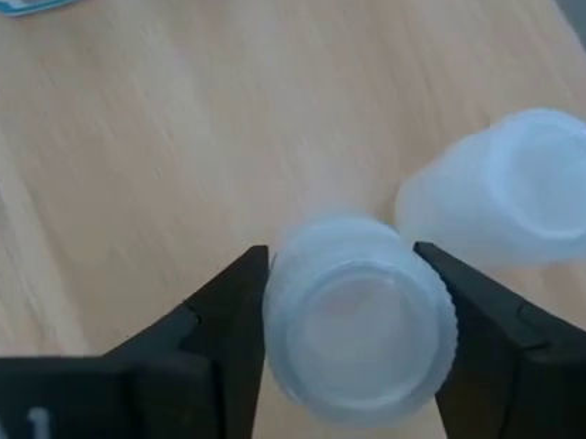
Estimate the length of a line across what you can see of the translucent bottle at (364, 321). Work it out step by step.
True span ~ 3.3 cm
Edge pixels: (264, 321), (455, 321)
Span in the image = 455 - 264 = 191 px
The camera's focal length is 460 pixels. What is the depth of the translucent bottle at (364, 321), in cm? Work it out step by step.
Distance = focal length * true span / span in the image = 460 * 3.3 / 191 = 7.9 cm
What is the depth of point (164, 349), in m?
0.060
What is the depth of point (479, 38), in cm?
16.3
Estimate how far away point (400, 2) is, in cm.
16.5
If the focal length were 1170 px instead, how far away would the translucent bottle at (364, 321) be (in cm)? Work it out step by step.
Distance = focal length * true span / span in the image = 1170 * 3.3 / 191 = 20.2 cm
